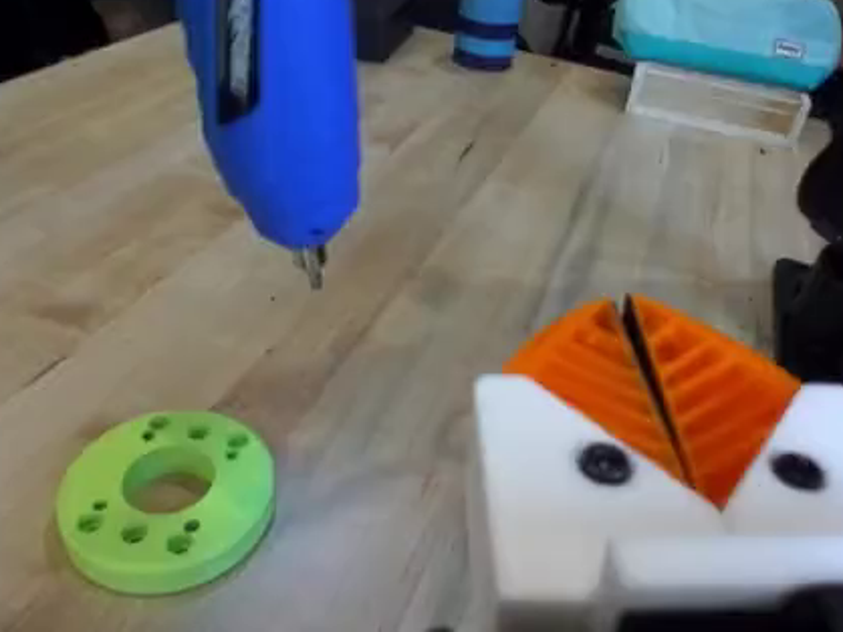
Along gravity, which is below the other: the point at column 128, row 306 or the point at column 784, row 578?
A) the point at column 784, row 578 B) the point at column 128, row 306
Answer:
B
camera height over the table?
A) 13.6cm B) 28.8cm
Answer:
B
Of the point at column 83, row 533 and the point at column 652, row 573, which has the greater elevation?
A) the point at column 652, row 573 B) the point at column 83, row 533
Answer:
A
